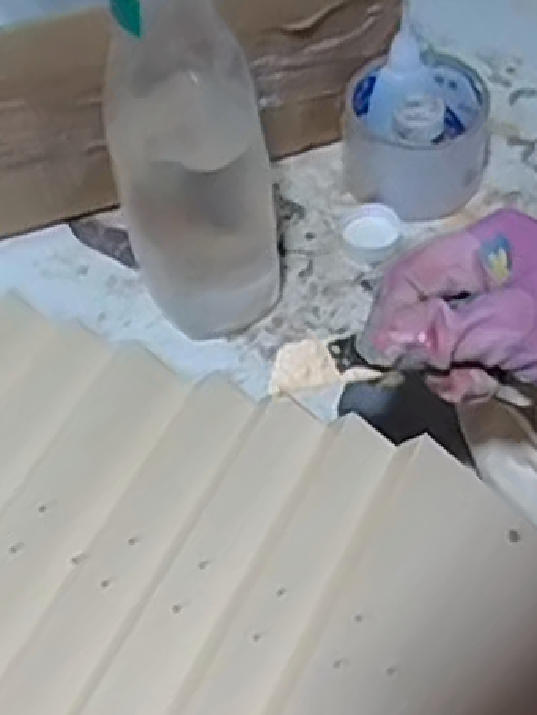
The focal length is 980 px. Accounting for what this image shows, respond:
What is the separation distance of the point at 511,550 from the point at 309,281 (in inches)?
10.72

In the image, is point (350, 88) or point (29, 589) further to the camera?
point (350, 88)

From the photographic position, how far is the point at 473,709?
0.312m

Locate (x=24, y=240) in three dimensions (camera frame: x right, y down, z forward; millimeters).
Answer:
(-144, -68, 617)

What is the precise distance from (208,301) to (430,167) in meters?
0.155

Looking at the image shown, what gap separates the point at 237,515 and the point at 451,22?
49.7cm

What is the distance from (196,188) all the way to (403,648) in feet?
0.831

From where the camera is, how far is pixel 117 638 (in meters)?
0.304

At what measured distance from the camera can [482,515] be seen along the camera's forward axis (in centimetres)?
34.3

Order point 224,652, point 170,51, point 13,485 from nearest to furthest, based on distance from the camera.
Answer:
point 224,652 < point 13,485 < point 170,51

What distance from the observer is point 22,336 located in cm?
37.3

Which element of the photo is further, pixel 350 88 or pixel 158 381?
pixel 350 88

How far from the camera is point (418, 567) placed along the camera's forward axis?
0.322 m

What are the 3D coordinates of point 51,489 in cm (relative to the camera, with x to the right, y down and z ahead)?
(-7.3, 4.5, 33.6)

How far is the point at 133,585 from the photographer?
314 millimetres

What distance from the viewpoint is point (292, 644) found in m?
0.299

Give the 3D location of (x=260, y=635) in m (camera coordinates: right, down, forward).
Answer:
(-0.003, 0.087, 0.301)

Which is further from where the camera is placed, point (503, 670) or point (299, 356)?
point (299, 356)

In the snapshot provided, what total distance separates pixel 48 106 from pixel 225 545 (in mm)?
325

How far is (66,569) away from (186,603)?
42 mm

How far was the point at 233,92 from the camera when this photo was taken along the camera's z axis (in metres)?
0.482

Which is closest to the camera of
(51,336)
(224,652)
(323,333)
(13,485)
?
(224,652)

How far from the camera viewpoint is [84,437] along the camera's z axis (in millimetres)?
347
